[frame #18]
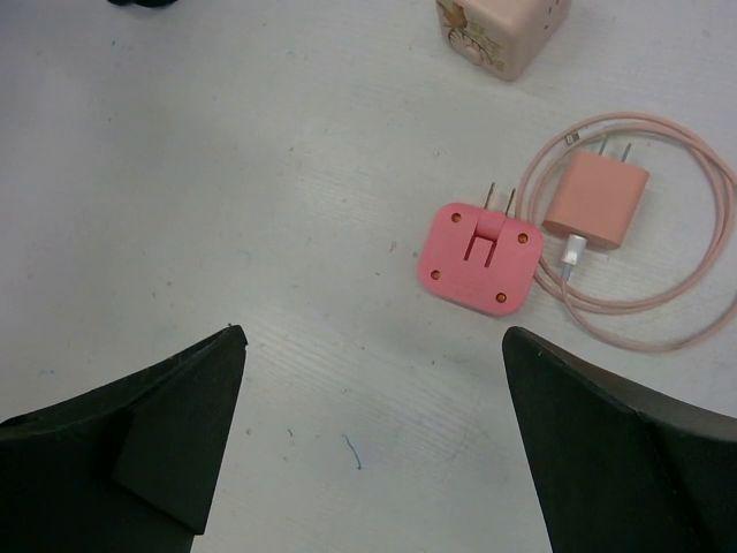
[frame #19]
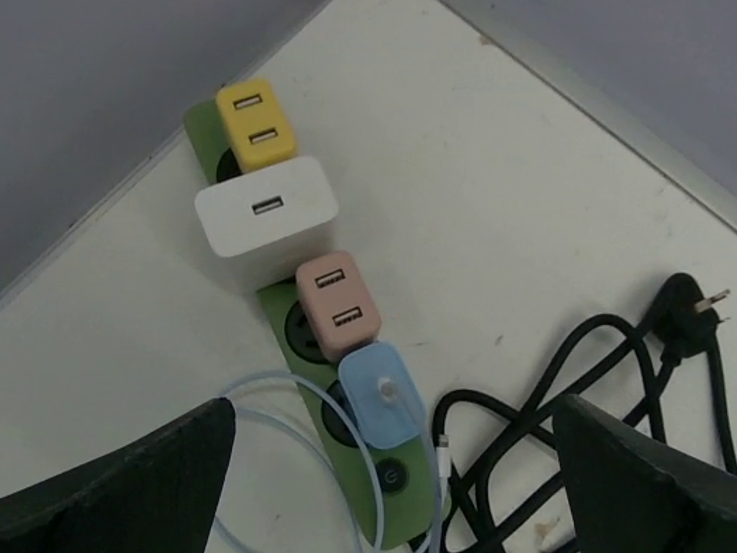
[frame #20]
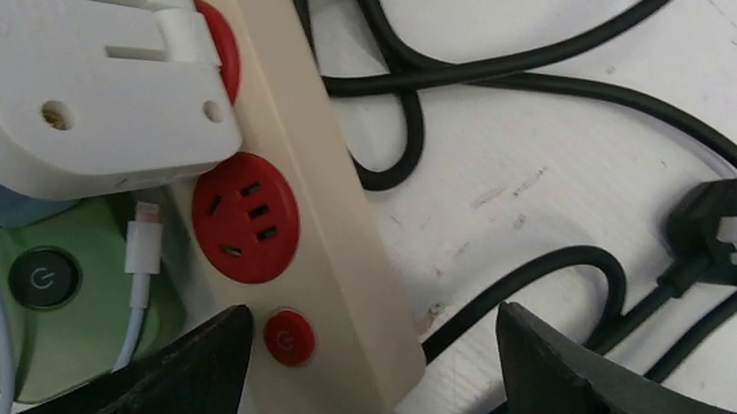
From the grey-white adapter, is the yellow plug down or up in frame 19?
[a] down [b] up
b
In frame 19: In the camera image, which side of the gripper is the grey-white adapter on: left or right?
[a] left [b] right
a
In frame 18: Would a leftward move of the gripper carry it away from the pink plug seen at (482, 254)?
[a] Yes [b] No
a
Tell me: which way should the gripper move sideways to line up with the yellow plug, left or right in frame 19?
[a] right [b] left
b
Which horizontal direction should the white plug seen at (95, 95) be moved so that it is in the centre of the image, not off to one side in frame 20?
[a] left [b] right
b
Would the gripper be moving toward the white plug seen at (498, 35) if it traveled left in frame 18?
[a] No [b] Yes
a
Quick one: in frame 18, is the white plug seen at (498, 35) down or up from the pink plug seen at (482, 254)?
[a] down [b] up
b
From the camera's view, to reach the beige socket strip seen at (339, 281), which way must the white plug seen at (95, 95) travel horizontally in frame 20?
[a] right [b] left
a
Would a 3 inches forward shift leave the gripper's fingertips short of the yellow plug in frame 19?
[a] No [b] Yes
b
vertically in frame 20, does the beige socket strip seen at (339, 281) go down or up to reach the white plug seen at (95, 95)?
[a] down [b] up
b
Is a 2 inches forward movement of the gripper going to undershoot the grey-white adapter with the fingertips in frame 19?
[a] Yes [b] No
a
